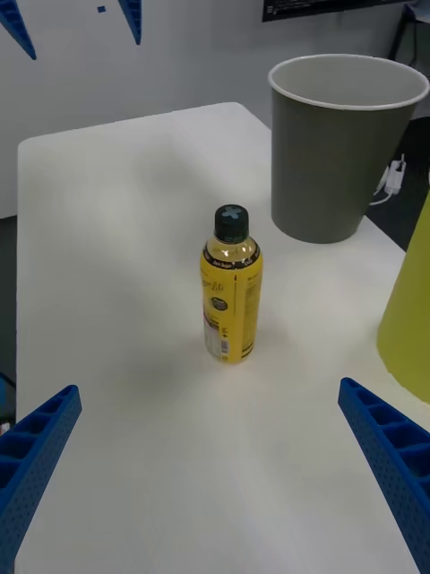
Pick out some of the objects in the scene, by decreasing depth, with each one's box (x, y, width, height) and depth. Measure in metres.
1. white power adapter: [370, 154, 37, 51]; 1.932 m
2. black screen: [262, 0, 140, 22]; 1.333 m
3. gray bucket: [269, 55, 160, 188]; 0.420 m
4. yellow bottle: [201, 204, 61, 159]; 0.323 m

